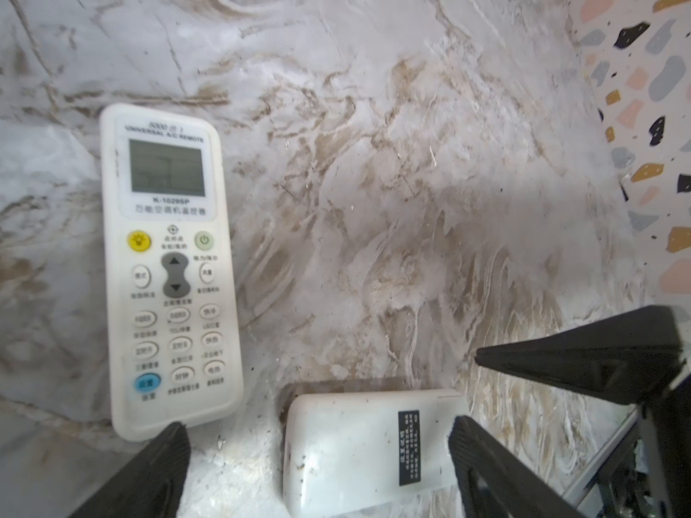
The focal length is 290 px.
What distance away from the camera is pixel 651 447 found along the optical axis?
5.90 inches

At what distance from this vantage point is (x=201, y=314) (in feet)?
0.390

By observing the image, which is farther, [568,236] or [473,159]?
[568,236]

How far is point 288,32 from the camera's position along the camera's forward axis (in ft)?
0.689

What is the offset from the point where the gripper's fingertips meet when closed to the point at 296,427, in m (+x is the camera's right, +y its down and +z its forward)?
(-0.015, 0.024, 0.049)

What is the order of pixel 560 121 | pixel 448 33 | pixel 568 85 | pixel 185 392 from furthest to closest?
pixel 568 85 > pixel 560 121 > pixel 448 33 > pixel 185 392

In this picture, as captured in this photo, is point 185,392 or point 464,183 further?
point 464,183

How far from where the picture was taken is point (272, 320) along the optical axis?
161 mm

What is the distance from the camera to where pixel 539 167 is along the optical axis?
39.2 centimetres

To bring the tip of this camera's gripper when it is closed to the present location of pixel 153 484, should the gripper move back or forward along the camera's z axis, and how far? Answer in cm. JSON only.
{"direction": "back", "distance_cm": 2.4}

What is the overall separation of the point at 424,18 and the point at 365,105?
149mm

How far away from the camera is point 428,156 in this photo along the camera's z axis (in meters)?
0.271

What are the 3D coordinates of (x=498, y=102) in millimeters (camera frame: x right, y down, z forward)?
(176, -169, 366)

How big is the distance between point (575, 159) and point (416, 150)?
33.5 cm

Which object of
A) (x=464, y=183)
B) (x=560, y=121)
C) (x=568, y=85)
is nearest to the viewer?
(x=464, y=183)

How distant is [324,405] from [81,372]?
11.0 centimetres

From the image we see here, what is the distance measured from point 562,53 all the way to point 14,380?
727 mm

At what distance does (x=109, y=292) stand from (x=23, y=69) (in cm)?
10.6

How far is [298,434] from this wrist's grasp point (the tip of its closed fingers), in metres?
0.057

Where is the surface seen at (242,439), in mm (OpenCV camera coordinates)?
(-53, 86, 140)

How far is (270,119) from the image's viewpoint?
0.186 meters

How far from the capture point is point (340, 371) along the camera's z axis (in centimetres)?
17.8

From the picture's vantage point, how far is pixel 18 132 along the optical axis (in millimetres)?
114

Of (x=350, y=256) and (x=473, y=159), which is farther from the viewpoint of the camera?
(x=473, y=159)

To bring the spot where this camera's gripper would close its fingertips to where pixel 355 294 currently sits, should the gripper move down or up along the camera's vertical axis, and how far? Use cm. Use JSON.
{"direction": "up", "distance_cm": 3.2}

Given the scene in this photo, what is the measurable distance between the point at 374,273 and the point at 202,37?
0.174 m

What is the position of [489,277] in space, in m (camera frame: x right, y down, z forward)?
(0.133, 0.018, 0.285)
